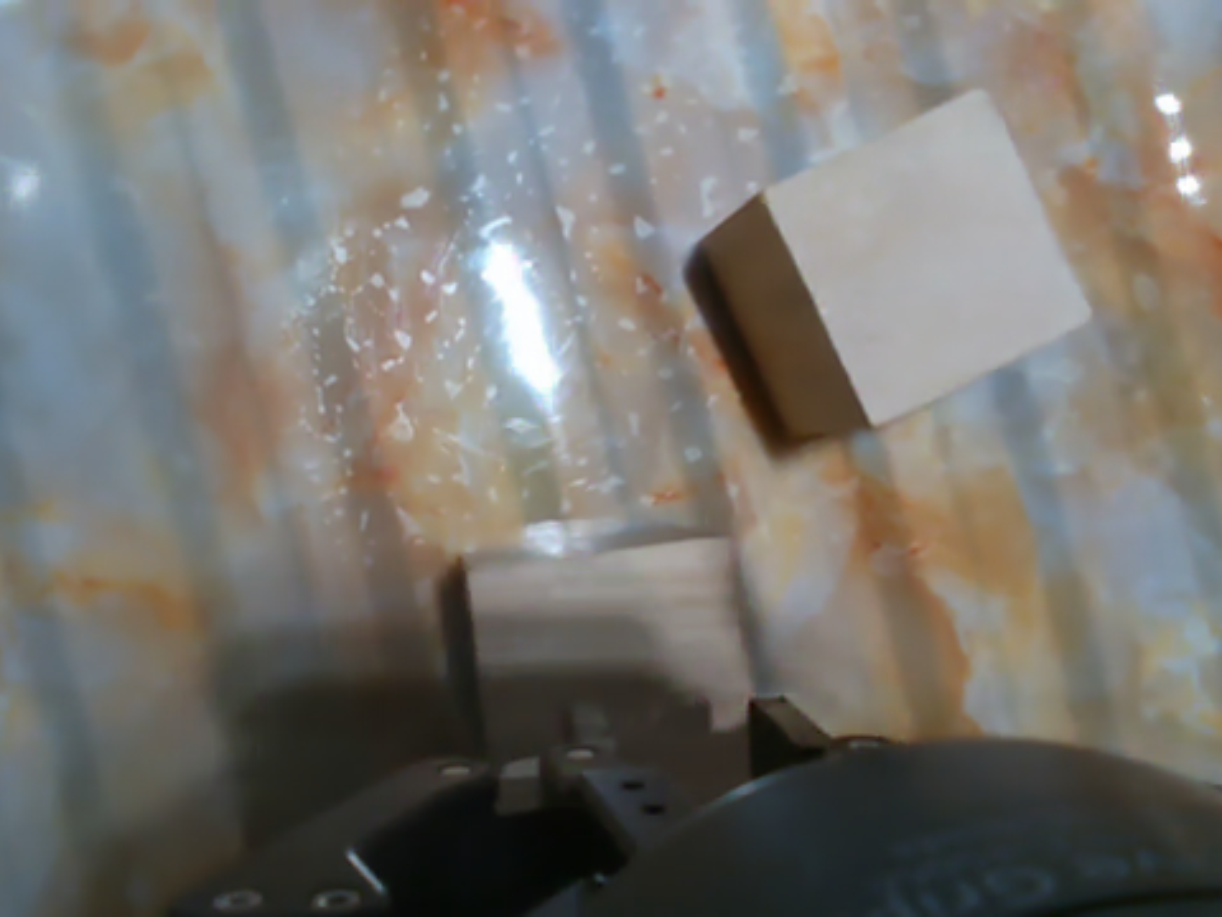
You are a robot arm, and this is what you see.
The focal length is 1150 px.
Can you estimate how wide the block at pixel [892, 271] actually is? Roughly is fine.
about 8 cm

